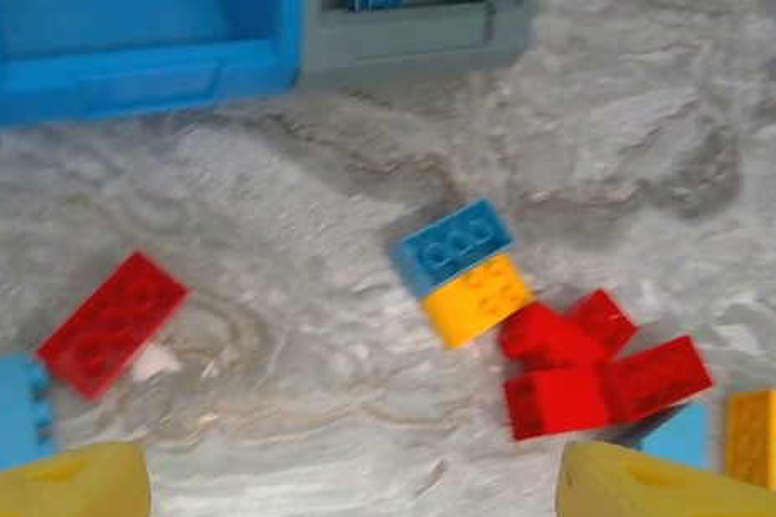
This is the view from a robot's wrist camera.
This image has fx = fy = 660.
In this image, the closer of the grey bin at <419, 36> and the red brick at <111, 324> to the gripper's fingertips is the red brick.
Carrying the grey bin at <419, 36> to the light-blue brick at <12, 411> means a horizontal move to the left in the frame.
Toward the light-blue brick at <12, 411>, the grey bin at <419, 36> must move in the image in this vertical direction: down.
